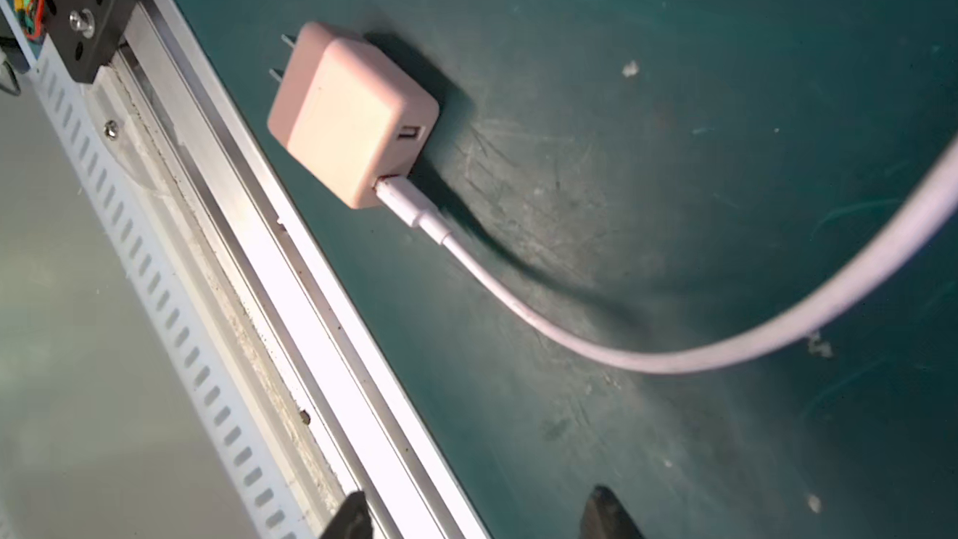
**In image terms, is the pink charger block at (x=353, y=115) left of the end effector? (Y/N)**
Y.

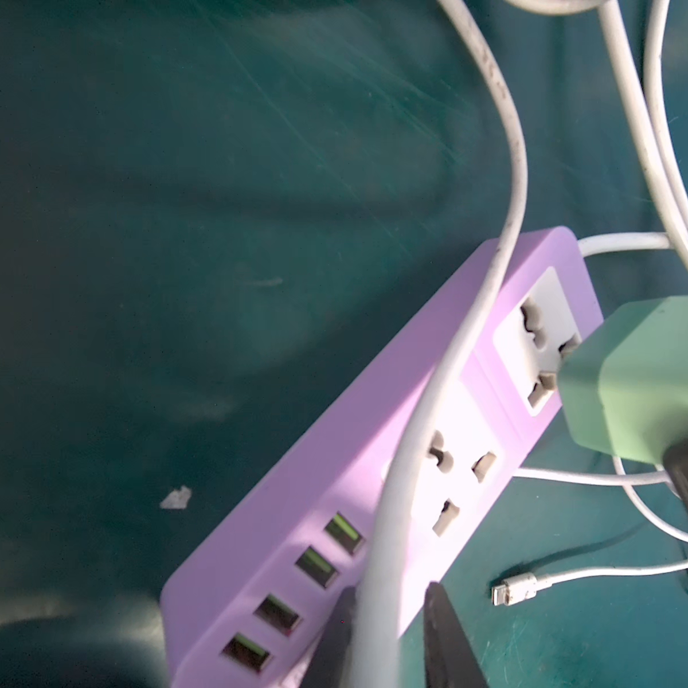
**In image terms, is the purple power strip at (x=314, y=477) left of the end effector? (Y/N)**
Y.

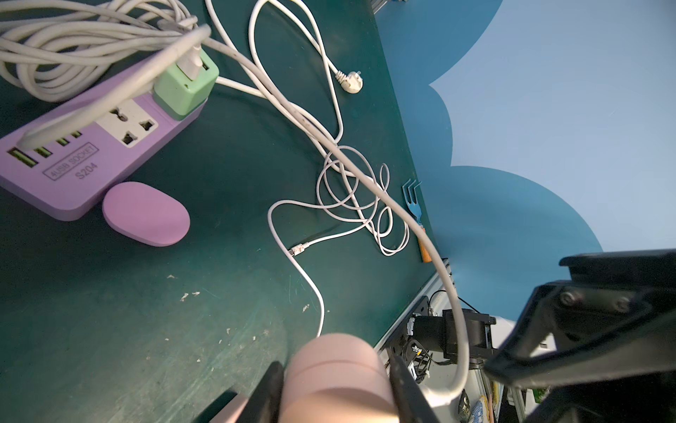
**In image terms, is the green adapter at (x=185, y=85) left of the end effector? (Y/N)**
Y.

